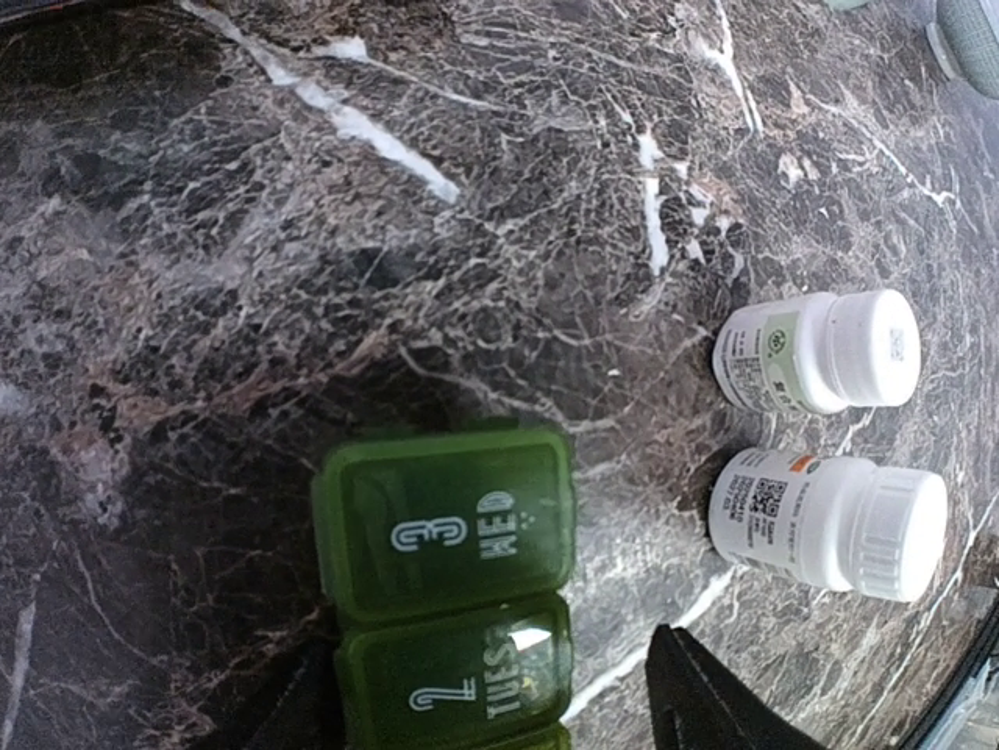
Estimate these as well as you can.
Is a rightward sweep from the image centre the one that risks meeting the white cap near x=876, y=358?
Yes
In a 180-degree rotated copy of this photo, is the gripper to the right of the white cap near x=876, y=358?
Yes
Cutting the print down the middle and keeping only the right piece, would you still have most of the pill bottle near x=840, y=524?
Yes
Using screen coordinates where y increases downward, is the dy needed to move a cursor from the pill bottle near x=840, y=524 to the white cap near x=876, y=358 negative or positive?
Negative
